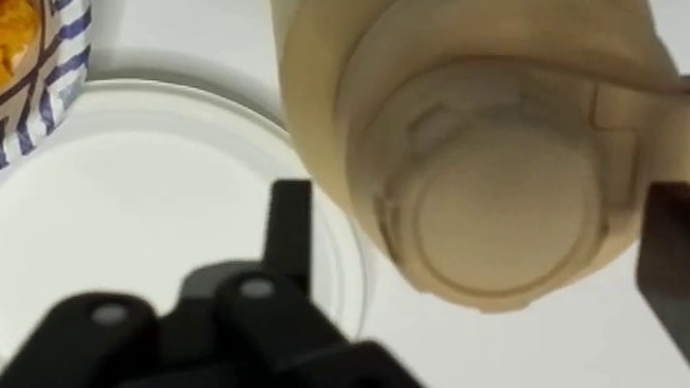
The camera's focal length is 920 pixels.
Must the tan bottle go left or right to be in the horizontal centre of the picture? left
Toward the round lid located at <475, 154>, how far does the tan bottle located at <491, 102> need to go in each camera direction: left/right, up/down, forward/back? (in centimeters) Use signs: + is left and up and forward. 0.4, -0.9, -0.5
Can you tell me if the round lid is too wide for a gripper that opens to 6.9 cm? no
